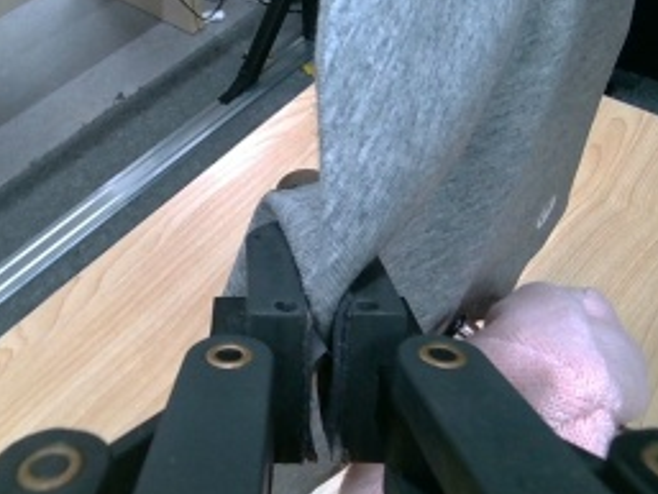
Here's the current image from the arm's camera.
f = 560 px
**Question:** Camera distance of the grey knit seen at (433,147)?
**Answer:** 3.7 inches

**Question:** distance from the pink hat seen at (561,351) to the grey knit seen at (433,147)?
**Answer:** 4.1 inches

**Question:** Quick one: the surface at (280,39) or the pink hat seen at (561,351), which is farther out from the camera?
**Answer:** the surface at (280,39)

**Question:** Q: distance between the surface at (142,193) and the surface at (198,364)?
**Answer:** 49.8 inches

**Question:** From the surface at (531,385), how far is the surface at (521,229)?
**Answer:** 2.4 inches

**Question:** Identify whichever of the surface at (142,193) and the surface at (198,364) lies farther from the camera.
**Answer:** the surface at (142,193)

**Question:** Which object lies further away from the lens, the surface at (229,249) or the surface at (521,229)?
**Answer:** the surface at (229,249)

